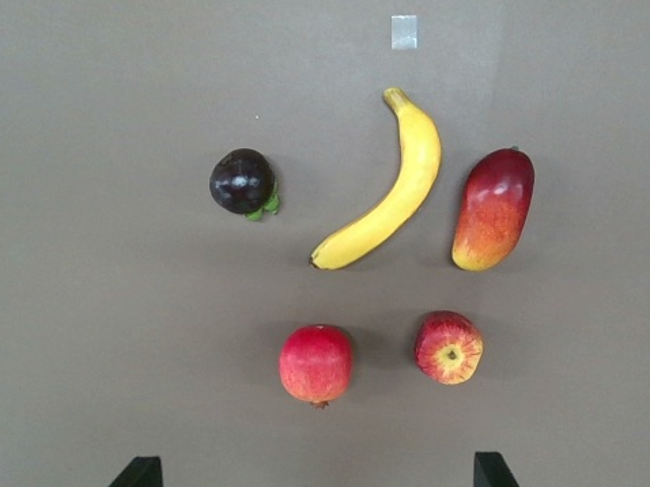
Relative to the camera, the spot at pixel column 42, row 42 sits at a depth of 54.0 centimeters.
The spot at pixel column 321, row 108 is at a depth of 52.6 centimeters.
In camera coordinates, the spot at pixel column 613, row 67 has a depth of 49.1 centimeters.
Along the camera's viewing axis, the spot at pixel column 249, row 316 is 57.9 centimeters out.
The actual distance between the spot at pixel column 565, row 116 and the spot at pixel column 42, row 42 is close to 51.7 centimeters.
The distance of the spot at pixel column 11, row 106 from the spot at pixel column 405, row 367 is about 49.2 centimeters.
